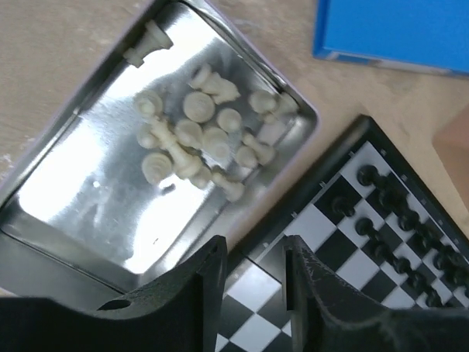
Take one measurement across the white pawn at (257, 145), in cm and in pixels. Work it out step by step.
Physical span ≈ 2.5 cm
Endpoints: (247, 133), (270, 160)
Span in the image = sqrt((270 - 247)^2 + (160 - 133)^2) = 35 px
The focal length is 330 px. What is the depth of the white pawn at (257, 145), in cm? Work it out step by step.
Depth = focal length * physical span / span in the image = 330 * 2.5 / 35 = 23.6 cm
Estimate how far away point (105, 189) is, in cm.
22.4
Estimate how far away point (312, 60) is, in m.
0.24
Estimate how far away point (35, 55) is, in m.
0.19
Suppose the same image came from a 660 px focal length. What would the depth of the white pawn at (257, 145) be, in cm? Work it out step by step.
Depth = focal length * physical span / span in the image = 660 * 2.5 / 35 = 47.1 cm
